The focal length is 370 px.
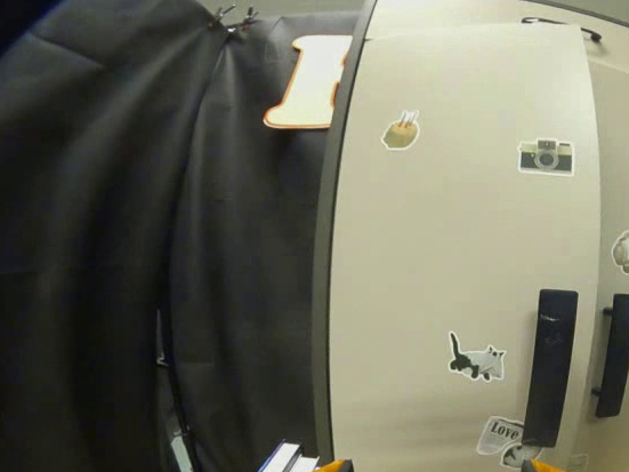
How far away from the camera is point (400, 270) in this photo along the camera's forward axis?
30.3 cm

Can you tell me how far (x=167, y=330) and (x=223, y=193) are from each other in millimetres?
332

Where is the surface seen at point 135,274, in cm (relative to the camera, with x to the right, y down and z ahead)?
(-34.2, 5.9, 62.5)

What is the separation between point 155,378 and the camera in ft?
2.132

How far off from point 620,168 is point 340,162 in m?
0.279

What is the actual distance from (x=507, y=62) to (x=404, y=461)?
44.2 centimetres

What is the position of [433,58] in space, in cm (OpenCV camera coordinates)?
(10.0, -21.3, 32.5)

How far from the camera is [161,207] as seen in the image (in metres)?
0.692

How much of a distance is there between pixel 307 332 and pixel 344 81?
1.721 ft

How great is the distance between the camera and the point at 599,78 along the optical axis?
0.283 meters

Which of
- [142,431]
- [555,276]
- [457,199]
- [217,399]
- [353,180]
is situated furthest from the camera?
[217,399]

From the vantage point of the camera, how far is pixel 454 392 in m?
0.256

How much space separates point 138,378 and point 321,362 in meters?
0.465

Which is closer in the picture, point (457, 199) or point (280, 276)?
point (457, 199)

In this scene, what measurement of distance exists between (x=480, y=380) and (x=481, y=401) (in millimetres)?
22

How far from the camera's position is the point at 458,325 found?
26.3 cm

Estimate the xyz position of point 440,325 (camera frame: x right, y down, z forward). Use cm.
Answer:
(10.0, 8.1, 27.3)

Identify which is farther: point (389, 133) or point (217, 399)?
point (217, 399)

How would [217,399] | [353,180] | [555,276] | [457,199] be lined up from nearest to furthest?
[555,276] → [457,199] → [353,180] → [217,399]

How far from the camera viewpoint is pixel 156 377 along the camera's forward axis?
2.160 ft

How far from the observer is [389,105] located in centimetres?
34.1

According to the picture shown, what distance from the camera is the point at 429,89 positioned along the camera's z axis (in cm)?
31.8

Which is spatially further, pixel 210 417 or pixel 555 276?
pixel 210 417
